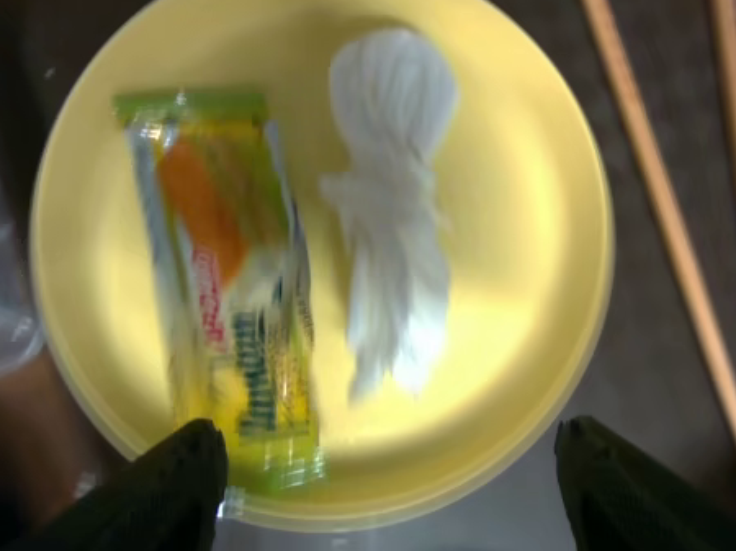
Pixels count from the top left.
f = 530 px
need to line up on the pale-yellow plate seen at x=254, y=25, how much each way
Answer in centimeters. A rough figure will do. Left by 4 cm, then up by 6 cm
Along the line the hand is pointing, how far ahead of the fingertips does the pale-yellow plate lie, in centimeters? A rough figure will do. 13 cm
